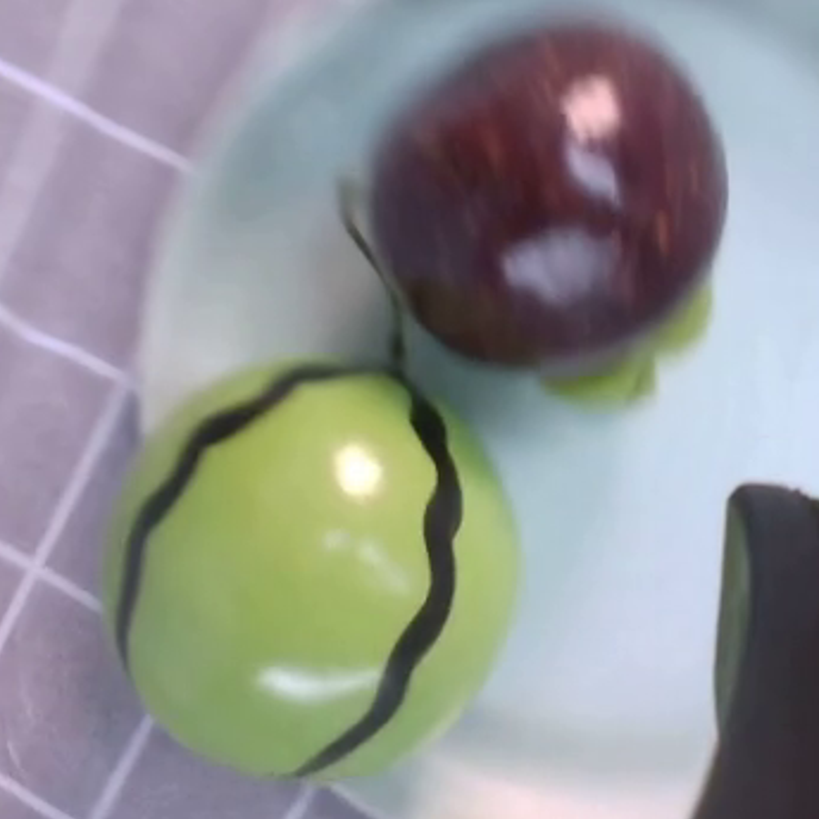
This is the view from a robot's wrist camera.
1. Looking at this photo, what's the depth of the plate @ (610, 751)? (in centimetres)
31.1 cm
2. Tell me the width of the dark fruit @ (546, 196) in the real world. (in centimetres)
6.4 cm
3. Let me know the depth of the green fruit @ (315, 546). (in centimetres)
25.2 cm
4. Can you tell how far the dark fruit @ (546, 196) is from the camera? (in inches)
9.6 in
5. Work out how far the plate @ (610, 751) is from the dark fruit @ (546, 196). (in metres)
0.134 m
